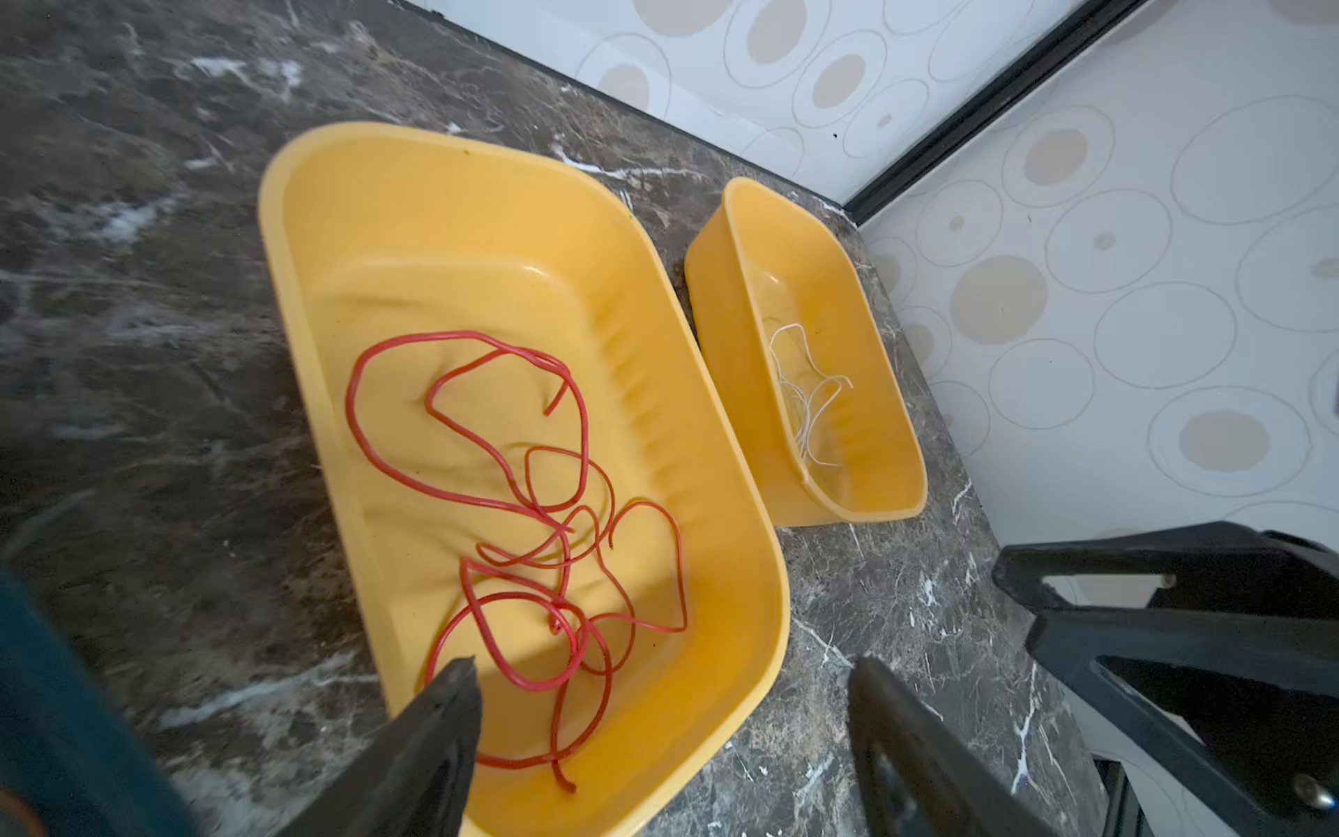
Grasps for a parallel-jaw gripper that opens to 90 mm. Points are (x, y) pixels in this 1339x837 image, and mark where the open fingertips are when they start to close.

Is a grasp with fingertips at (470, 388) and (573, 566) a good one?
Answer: No

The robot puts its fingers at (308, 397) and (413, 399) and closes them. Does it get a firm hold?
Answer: No

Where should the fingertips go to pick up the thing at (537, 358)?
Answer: [[452, 527], [517, 333]]

